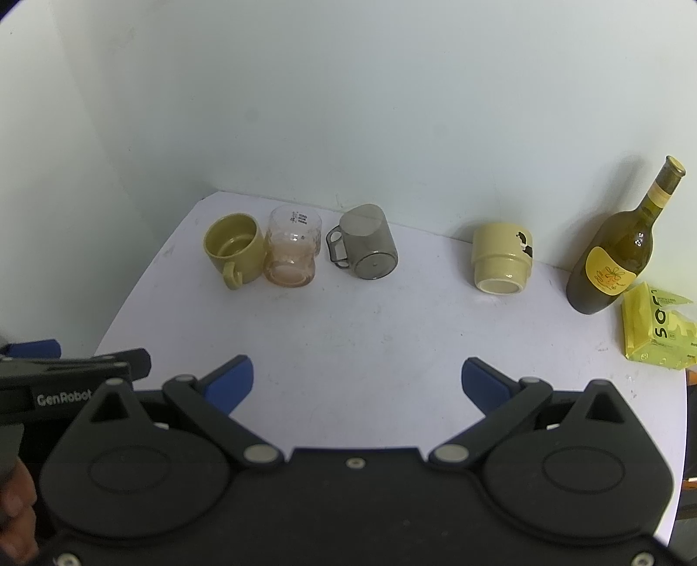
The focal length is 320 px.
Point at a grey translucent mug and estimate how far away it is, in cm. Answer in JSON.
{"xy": [368, 244], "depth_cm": 42.4}
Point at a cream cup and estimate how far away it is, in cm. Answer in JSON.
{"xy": [501, 257], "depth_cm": 37.9}
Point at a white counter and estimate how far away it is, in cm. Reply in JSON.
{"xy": [370, 331], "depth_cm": 41.7}
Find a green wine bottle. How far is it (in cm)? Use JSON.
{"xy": [619, 257], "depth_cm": 30.3}
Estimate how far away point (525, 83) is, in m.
0.267
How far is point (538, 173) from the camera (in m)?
0.353
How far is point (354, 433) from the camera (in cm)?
34.5
